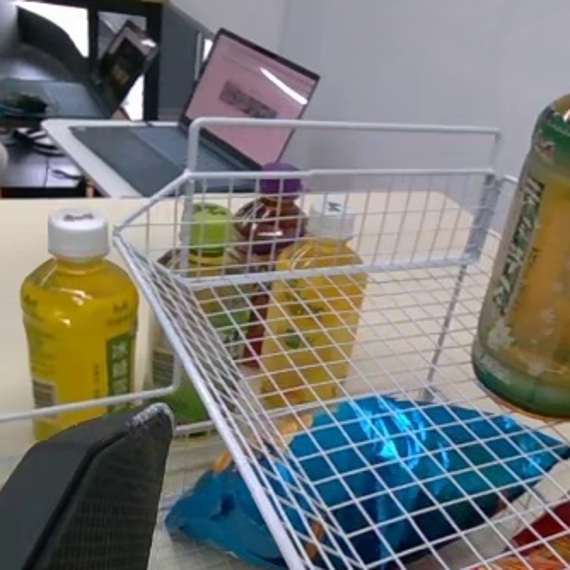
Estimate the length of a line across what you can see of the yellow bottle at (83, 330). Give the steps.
Actual size: about 10.8 cm
Edge pixels: (69, 213), (91, 397)
Size in the image = sqrt((91 - 69)^2 + (397 - 213)^2) = 185 px
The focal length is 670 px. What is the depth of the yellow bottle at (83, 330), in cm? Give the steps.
Distance = focal length * actual size / size in the image = 670 * 10.8 / 185 = 39.1 cm
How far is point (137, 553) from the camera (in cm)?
8.2
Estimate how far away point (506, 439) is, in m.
0.337
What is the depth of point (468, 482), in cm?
33.9
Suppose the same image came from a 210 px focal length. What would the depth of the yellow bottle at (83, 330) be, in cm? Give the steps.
Distance = focal length * actual size / size in the image = 210 * 10.8 / 185 = 12.3 cm
